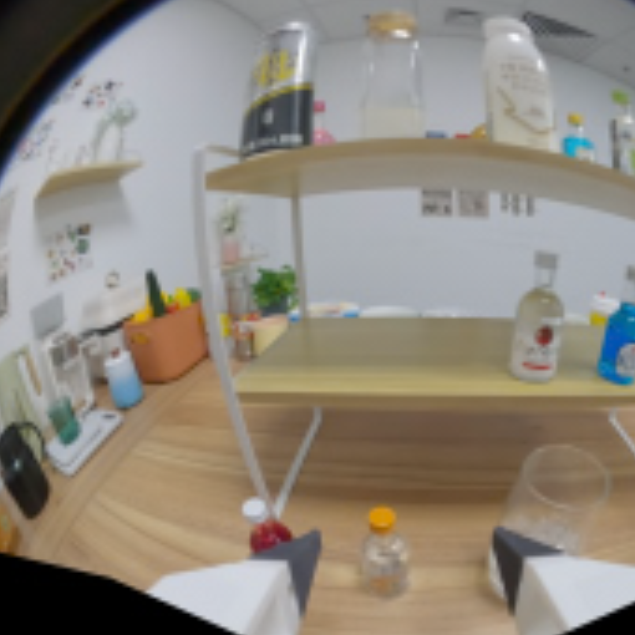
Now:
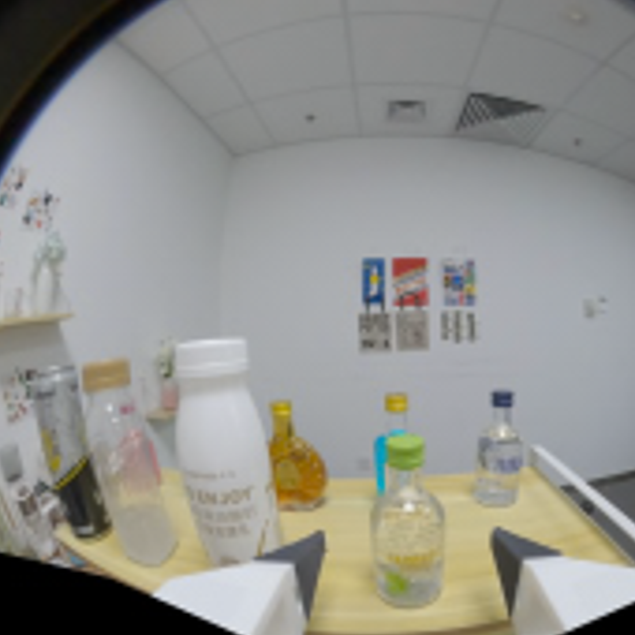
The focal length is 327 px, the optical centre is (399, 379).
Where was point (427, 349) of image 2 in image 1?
[487, 217]
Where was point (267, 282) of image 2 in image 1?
hidden
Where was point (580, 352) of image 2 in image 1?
[629, 246]
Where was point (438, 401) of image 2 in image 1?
[495, 269]
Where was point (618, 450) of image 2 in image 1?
out of view
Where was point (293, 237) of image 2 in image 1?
[353, 112]
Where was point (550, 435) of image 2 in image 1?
hidden
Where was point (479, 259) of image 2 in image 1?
hidden
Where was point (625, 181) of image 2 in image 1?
out of view
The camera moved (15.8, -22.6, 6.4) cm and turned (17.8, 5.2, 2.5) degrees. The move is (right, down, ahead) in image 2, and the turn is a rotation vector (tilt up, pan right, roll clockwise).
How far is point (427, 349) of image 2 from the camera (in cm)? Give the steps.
Same point in image 1: (487, 217)
Lens distortion: too large to triangulate
Estimated depth ≈ 195.9 cm
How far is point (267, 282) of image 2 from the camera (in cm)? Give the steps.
Same point in image 1: hidden, so can't triangulate
Estimated depth ≈ 185.1 cm
